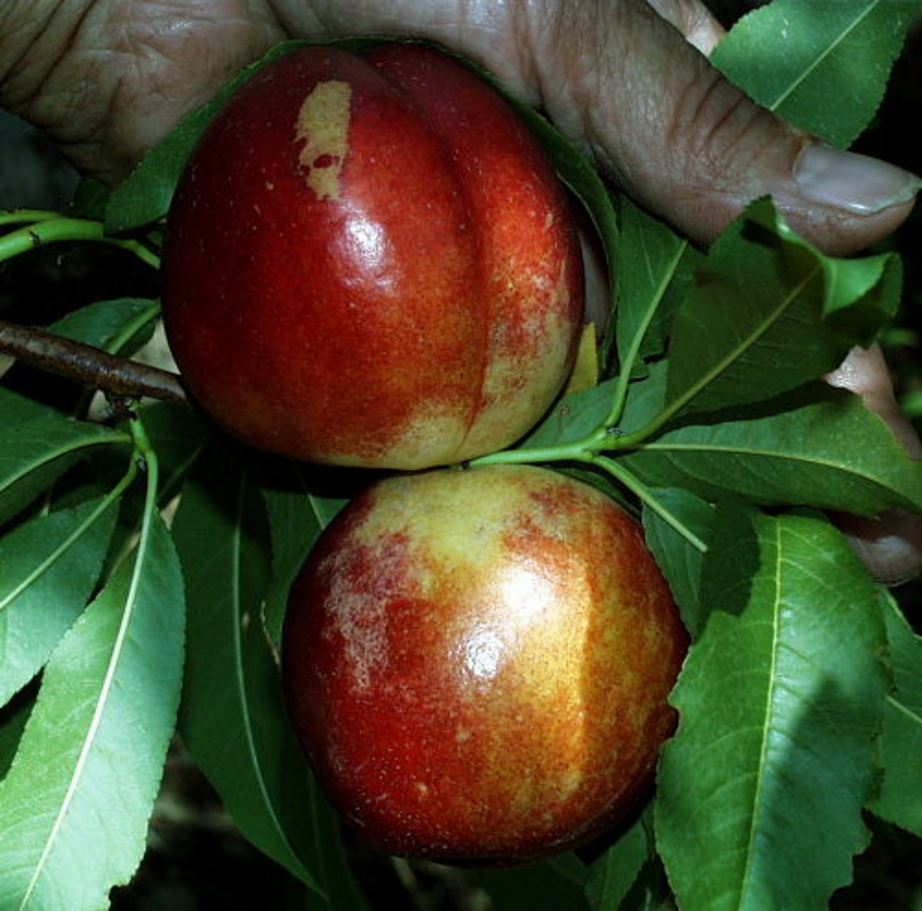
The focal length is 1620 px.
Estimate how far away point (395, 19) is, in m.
0.30
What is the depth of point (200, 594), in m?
0.32
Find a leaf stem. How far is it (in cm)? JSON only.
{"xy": [648, 498], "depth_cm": 25.8}
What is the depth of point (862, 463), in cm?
24.3
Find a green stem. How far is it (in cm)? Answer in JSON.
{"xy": [640, 342], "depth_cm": 27.3}
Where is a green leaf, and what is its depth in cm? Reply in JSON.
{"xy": [244, 681], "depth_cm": 32.2}
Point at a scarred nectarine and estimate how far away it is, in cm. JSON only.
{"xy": [373, 262], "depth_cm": 23.6}
